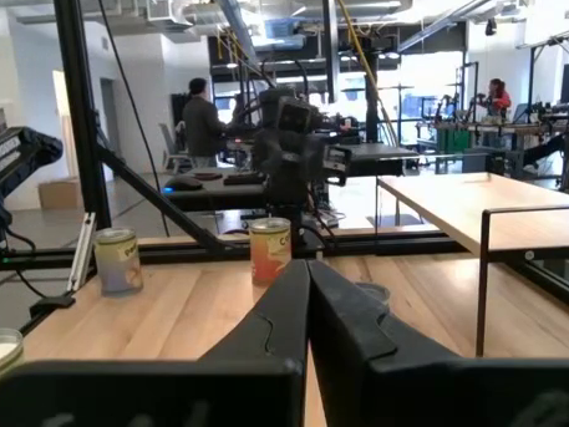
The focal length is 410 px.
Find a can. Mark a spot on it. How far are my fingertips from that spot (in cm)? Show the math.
Where the fingertips would meet: pixel (313, 275), depth ≈ 10.9 cm
Can: pixel (270, 233), depth ≈ 58.8 cm
Forward = object depth − fingertip depth = 58.8 − 10.9 = 47.9 cm
Right of the fingertips ≈ -1.5 cm
Down from the fingertips ≈ 2.1 cm
Total distance = √(forward² + right² + down²) = √(47.9² + (-1.5)² + 2.1²) = 48.0 cm
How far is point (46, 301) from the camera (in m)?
0.613
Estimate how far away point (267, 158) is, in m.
0.563
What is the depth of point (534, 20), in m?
4.698
